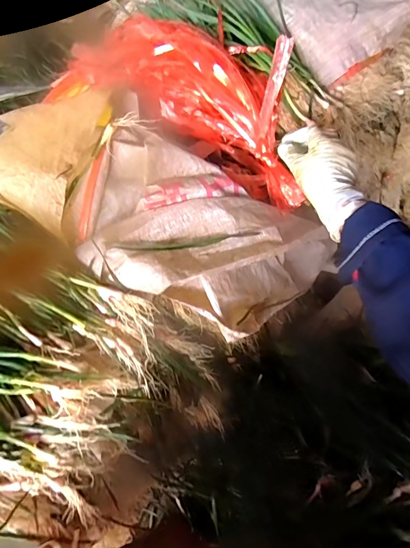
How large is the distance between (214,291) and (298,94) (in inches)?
15.30

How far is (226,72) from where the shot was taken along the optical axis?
22.74 inches

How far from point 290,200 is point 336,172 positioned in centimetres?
15.8

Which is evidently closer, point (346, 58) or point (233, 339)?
point (233, 339)

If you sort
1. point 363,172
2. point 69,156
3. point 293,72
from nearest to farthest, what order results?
1. point 69,156
2. point 293,72
3. point 363,172

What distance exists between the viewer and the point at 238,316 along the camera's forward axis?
22.68 inches

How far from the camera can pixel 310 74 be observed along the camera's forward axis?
2.249 feet

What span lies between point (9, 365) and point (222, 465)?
44.8 centimetres

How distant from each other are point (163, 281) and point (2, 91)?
2.767ft

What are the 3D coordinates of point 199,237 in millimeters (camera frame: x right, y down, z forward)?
(-8, -52, 513)

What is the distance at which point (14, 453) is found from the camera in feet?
1.49

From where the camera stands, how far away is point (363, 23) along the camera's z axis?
66.5cm

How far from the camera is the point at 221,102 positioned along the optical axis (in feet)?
1.93

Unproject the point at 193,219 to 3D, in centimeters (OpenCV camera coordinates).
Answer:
(-1.6, -7.8, 51.3)

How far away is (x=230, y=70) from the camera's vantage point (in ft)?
1.88

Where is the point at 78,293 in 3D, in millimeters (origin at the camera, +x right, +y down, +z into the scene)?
(-185, 29, 524)

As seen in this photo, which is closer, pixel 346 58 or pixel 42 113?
pixel 42 113

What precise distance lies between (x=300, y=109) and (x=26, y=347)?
58.7 centimetres

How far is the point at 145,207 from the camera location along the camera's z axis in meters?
0.52

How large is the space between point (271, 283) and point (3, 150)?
0.50m

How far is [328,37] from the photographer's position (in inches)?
26.54

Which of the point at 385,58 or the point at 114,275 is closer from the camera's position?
the point at 114,275

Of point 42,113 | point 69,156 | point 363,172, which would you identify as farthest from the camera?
point 363,172
